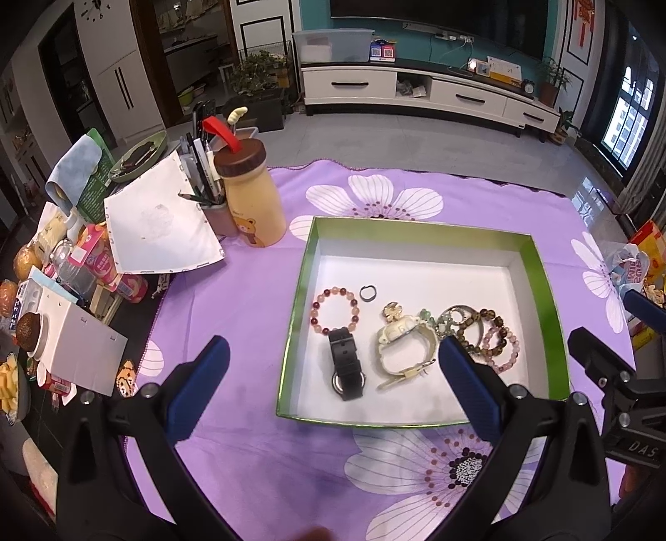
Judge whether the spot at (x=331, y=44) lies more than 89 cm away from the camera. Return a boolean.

True

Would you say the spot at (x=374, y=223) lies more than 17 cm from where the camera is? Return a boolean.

True

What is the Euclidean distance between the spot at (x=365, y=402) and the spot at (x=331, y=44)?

Around 175.6 cm

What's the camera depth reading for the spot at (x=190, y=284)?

Around 32.0 cm

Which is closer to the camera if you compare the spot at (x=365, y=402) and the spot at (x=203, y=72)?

The spot at (x=365, y=402)

